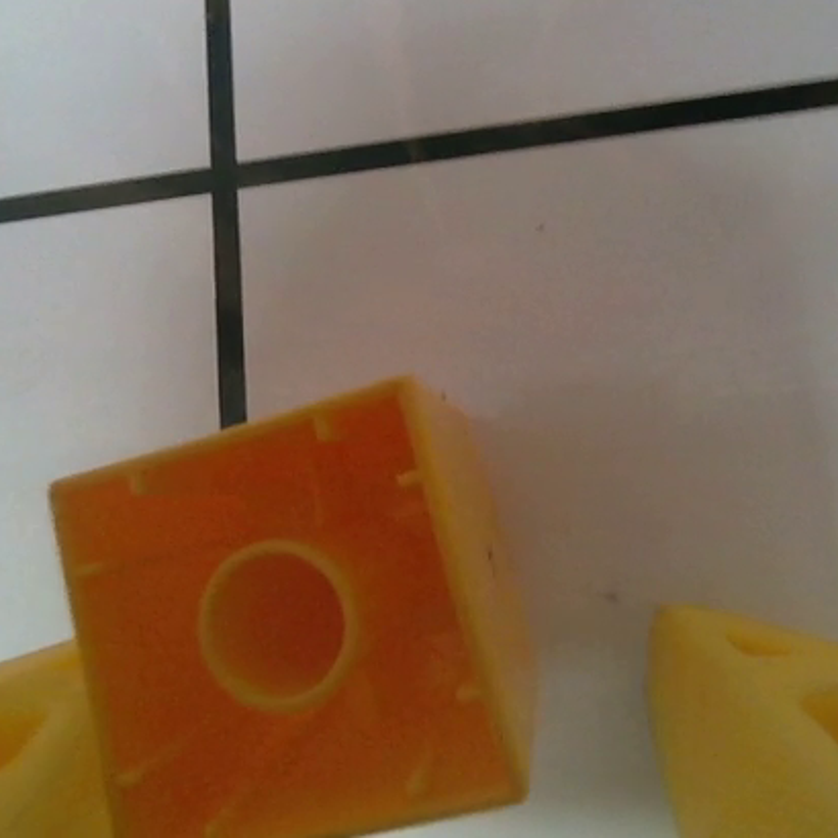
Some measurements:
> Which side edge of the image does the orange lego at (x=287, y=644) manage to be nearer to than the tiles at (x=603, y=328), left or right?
left
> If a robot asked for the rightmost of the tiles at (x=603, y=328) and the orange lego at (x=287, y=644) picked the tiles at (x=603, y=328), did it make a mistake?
no
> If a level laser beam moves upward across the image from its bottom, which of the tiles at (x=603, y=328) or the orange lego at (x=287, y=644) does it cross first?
the orange lego
